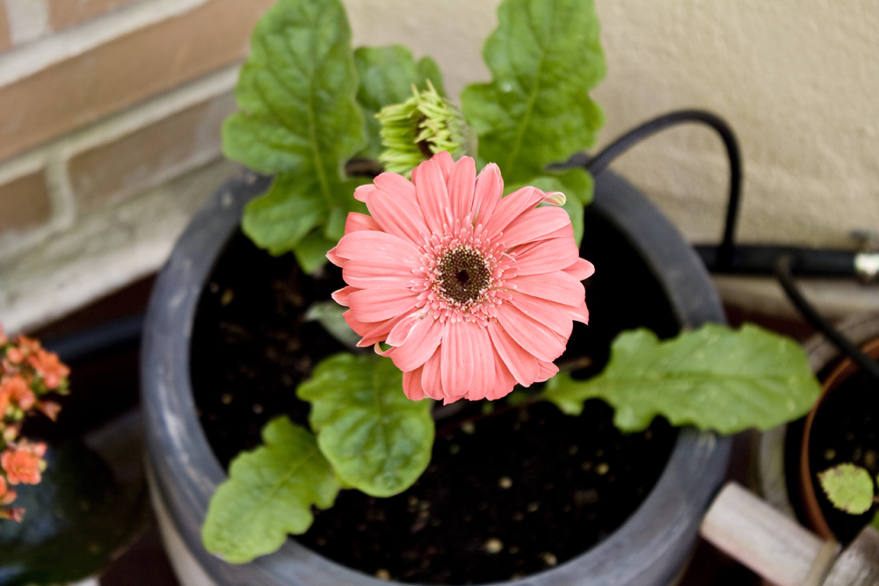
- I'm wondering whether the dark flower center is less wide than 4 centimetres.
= yes
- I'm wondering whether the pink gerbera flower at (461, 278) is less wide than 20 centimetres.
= yes
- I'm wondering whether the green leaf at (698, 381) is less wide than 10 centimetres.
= yes
